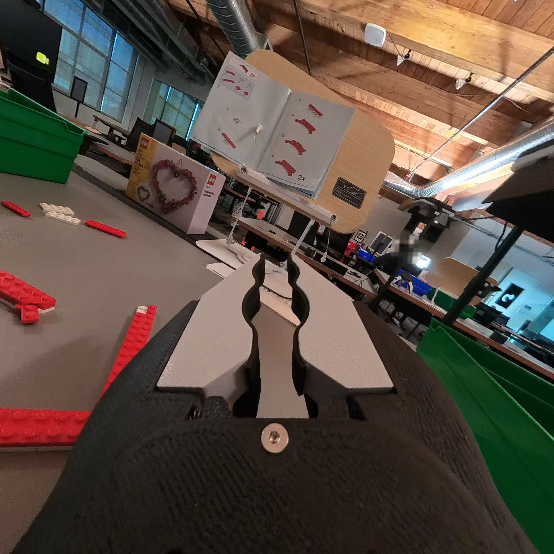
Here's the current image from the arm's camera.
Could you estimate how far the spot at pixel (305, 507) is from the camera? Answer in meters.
roughly 0.041 m

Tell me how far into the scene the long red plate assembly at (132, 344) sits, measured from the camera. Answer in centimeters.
roughly 17.8 cm

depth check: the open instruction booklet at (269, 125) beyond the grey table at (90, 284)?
yes

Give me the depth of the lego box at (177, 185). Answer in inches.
roughly 19.0 in

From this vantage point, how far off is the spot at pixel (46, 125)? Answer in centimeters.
roughly 35.2 cm

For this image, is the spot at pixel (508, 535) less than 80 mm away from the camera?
yes

